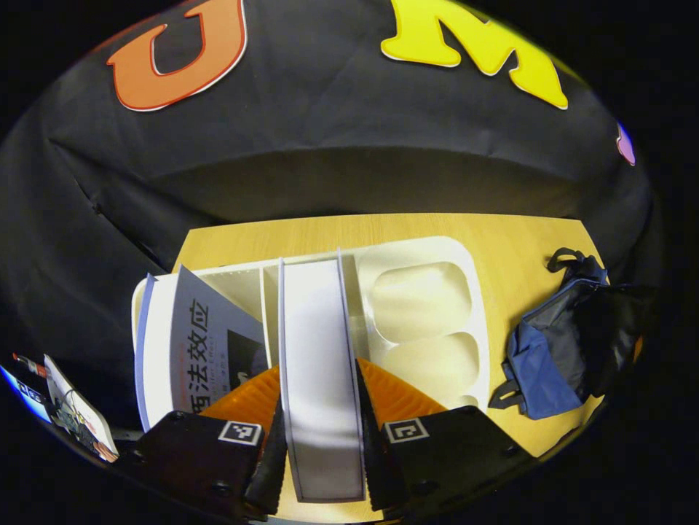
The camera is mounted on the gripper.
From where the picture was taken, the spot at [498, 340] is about 0.32 meters away.
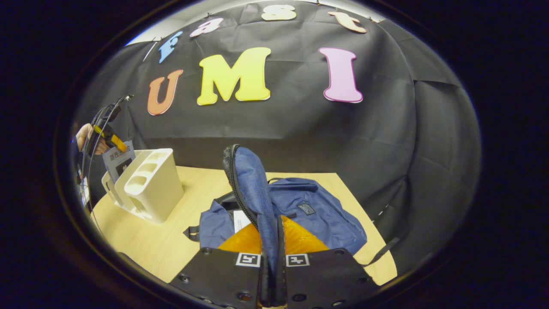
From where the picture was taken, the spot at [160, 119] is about 0.56 meters away.
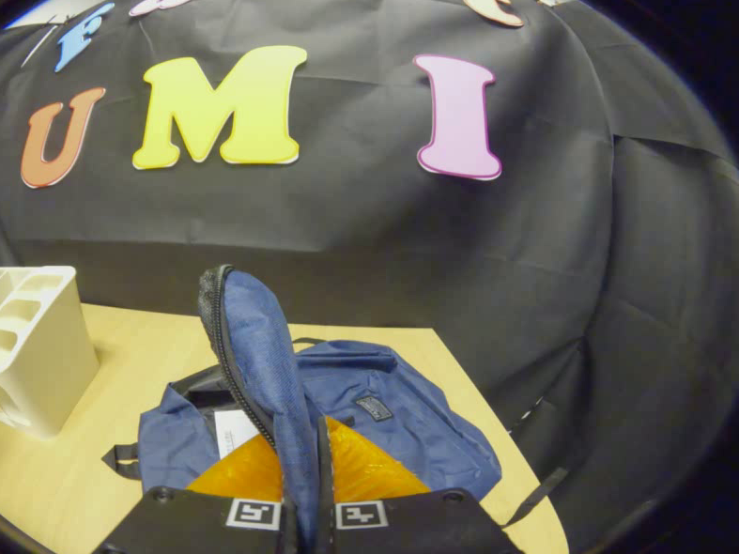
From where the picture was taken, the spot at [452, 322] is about 0.65 meters away.
